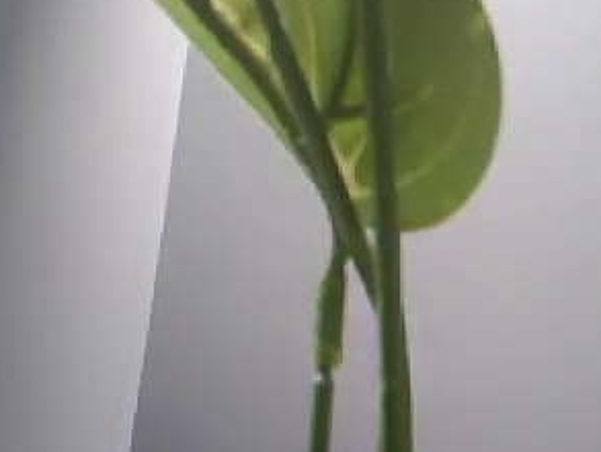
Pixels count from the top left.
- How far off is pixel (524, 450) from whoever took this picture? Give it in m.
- roughly 0.796 m
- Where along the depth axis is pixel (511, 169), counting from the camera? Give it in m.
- roughly 0.818 m
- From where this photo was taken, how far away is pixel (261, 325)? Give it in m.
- roughly 0.929 m
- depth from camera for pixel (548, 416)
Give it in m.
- roughly 0.787 m
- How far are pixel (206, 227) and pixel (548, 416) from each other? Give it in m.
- roughly 0.373 m
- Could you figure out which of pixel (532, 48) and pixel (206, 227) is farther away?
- pixel (206, 227)
